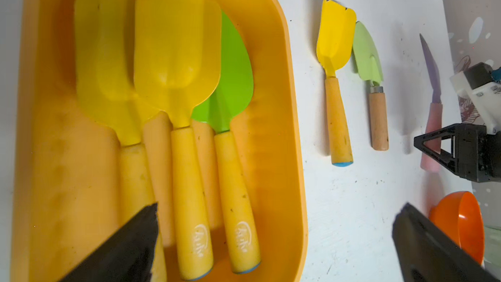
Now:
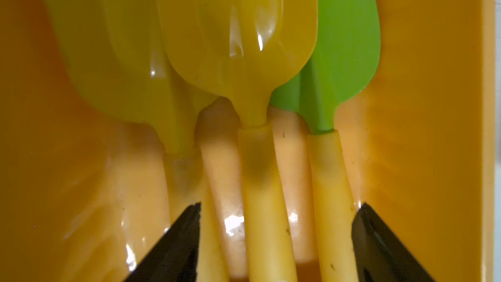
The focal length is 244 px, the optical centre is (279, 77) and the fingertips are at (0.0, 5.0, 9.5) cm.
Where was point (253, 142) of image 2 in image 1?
[181, 137]
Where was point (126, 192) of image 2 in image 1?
[78, 185]
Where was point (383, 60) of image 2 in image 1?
[255, 91]
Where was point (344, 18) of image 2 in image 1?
[233, 69]
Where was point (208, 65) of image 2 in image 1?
[156, 91]
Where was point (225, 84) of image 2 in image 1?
[164, 103]
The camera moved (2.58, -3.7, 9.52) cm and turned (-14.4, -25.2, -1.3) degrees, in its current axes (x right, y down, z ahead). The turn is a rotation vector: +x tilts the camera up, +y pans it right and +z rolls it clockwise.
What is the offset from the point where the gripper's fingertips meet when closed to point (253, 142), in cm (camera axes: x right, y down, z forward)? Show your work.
Same point in image 1: (181, 137)
Lens distortion: small
Without the rotation = (181, 137) rotated by (14.4, 25.2, 1.3) degrees = (294, 71)
Disparity in y = 71 - 142 = -71 px
Pixels from centre = 71 - 77 = -6 px
Depth = (focal length * move down - pixels from centre * move ahead) / disparity = (244 * (-3.7) - (-6) * 9.52) / (-71) = (-902.8 - (-57.12)) / (-71) = -845.68 / (-71) = 11.9 cm
Right of the camera ≈ -1.3 cm
Down from the camera ≈ 3.0 cm
From the fingertips = (right, down, depth) - fingertips = (-1.3, 3.0, 11.9) - (0.0, 5.0, 9.5) = (-1.3, -2.0, 2.4) cm
Between the fingers? no
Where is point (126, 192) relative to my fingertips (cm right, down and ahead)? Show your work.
Same point in image 1: (78, 185)
Lens distortion: small
Without the rotation = (78, 185) rotated by (14.4, 25.2, 1.3) degrees = (223, 101)
Disparity in x = 223 - 126 = 97 px
Pixels from centre = 223 - 279 = -56 px
Depth = (focal length * move right - pixels from centre * move ahead) / disparity = (244 * 2.58 - (-56) * 9.52) / 97 = (629.52 - (-533.12)) / 97 = 1162.64 / 97 = 12.0 cm
Right of the camera ≈ -7.5 cm
Down from the camera ≈ 5.3 cm
From the fingertips = (right, down, depth) - fingertips = (-7.5, 5.3, 12.0) - (0.0, 5.0, 9.5) = (-7.5, 0.3, 2.5) cm
Between the fingers? no
